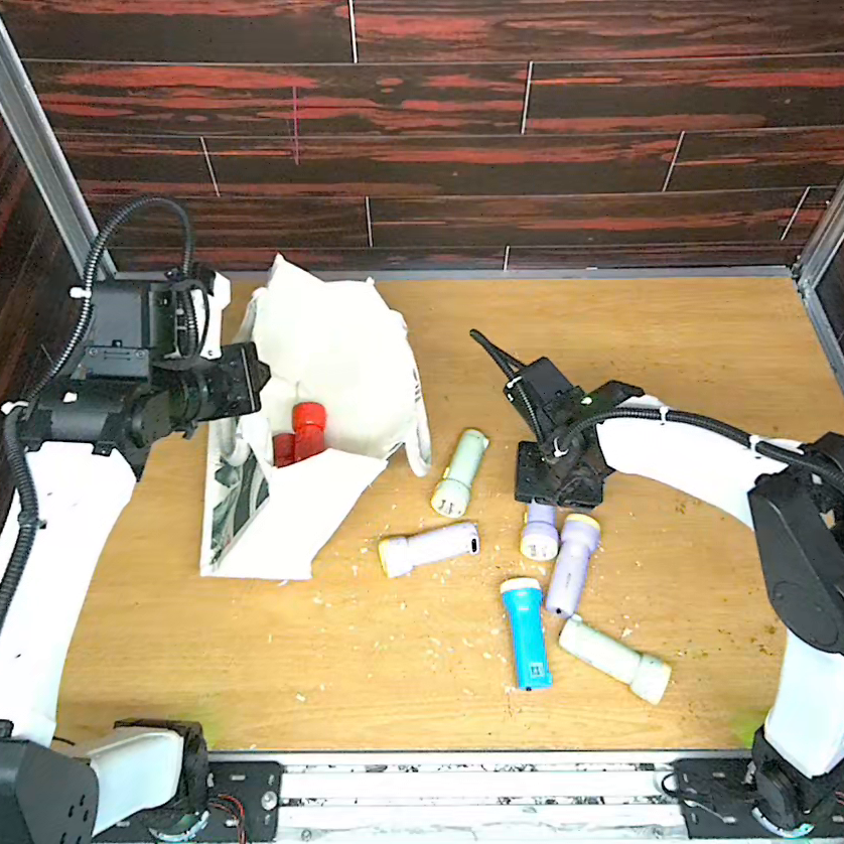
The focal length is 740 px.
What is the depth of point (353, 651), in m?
0.851
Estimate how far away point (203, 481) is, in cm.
91.8
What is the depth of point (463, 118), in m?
1.012
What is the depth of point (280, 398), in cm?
100.9
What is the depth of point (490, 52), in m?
0.932
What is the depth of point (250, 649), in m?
0.851
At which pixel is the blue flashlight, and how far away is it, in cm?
(525, 599), 85.3 cm
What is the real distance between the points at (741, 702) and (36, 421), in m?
0.771
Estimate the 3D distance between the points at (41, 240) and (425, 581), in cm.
73.7
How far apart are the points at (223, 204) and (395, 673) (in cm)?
70.4
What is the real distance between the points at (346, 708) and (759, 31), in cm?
94.6
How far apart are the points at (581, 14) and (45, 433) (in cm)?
75.3
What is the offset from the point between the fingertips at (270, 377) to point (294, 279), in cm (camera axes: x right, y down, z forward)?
1.4, -10.8, 6.8
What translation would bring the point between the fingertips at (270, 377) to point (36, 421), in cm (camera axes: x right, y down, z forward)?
-10.6, 1.9, -26.5
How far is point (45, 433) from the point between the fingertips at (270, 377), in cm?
28.9
